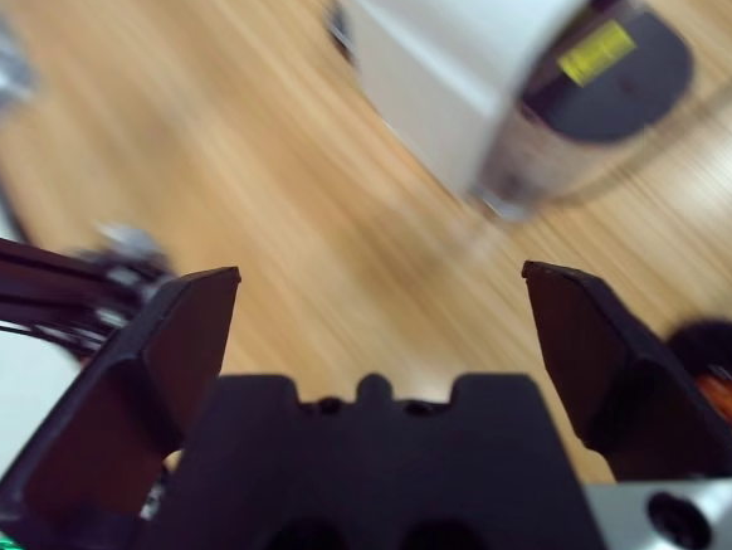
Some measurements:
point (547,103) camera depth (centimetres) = 21.3
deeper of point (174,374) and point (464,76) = point (464,76)
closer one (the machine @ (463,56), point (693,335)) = machine @ (463,56)
